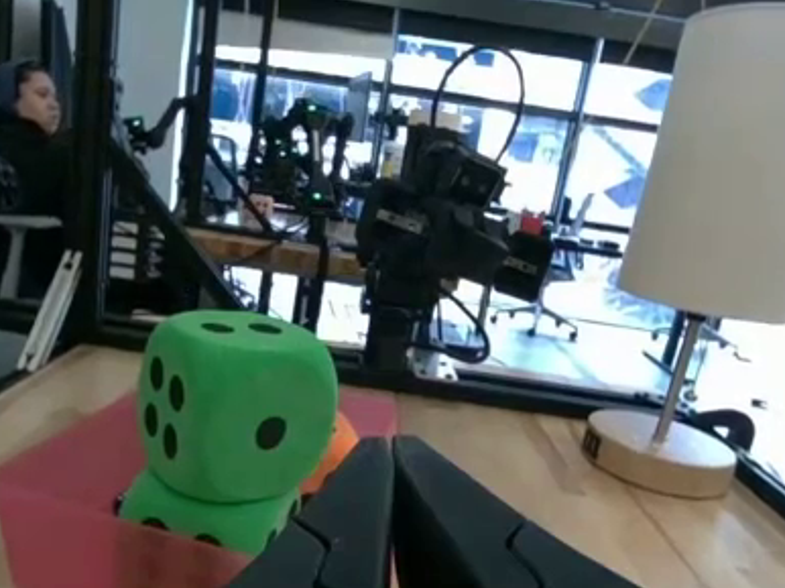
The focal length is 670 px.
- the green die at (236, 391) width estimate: 100 mm.
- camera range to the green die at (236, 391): 300 mm.
